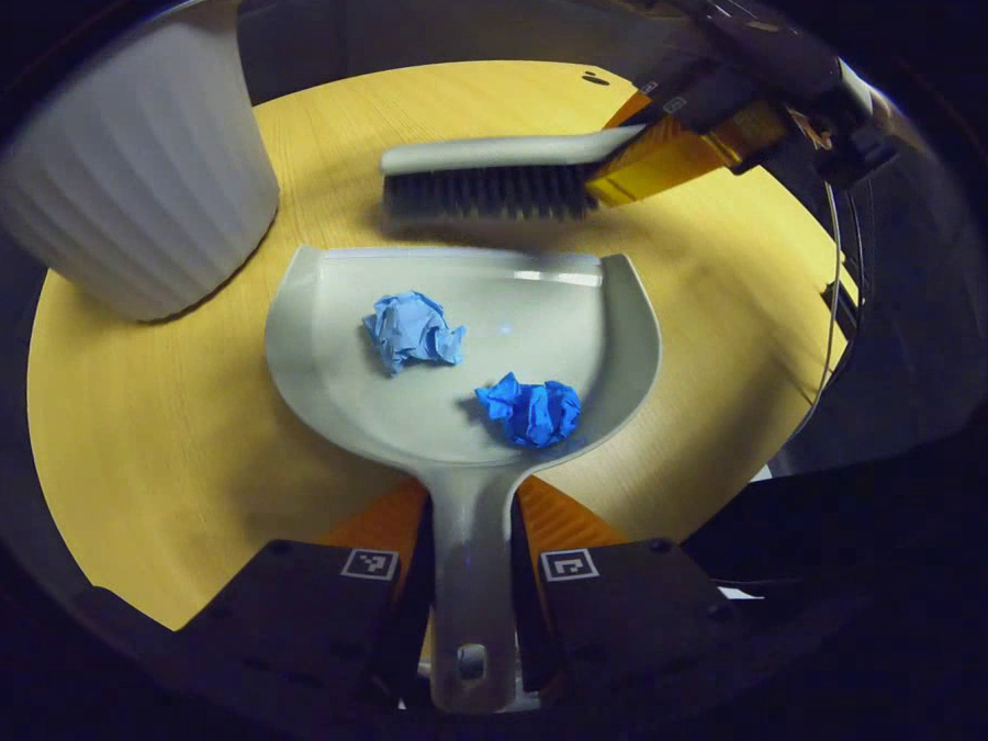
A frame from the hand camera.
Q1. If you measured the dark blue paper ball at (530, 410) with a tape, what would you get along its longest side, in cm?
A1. 4.2

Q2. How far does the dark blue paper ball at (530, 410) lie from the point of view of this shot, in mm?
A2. 142

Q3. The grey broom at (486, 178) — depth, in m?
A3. 0.154

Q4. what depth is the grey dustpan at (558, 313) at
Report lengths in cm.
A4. 17.4

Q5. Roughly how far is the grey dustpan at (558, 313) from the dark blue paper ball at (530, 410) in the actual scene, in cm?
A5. 6.2

